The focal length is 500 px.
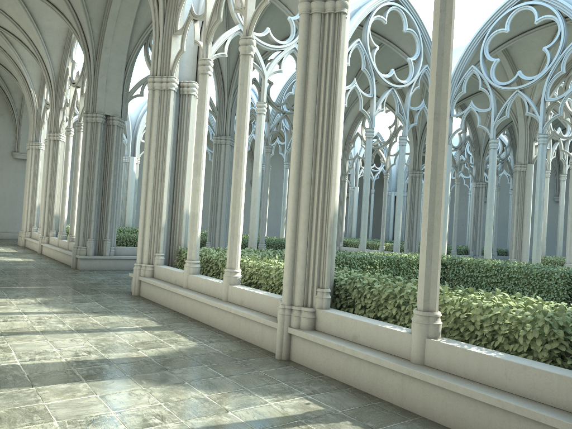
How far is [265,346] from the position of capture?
578cm

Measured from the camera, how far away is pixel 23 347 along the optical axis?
17.2 ft

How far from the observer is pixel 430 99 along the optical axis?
4.30 meters

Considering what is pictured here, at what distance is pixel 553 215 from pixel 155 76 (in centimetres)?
2645

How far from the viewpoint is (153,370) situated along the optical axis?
472 cm

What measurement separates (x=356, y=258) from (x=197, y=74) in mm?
5117

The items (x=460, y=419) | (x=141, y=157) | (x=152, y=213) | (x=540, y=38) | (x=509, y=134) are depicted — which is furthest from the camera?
(x=141, y=157)

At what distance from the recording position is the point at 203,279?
7463mm

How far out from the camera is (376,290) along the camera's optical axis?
5.23m

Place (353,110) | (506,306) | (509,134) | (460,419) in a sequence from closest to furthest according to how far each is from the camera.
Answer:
(460,419) → (506,306) → (353,110) → (509,134)

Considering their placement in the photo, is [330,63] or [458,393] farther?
[330,63]

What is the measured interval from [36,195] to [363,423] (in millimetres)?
18730

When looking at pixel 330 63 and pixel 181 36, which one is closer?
pixel 330 63

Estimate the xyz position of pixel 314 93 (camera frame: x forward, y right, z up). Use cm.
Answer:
(545, 32, 134)

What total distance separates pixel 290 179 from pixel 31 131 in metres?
17.4

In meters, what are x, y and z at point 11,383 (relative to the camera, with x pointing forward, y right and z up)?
(4.13, -2.29, -1.41)

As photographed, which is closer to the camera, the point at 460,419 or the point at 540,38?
the point at 460,419

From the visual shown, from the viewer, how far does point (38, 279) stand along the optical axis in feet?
34.4

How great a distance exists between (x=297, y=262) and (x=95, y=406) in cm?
248

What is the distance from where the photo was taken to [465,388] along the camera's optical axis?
3631 mm

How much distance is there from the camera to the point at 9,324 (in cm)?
623

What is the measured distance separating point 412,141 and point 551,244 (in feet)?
44.5

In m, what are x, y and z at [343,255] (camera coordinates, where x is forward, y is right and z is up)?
(11.04, 1.29, -0.91)
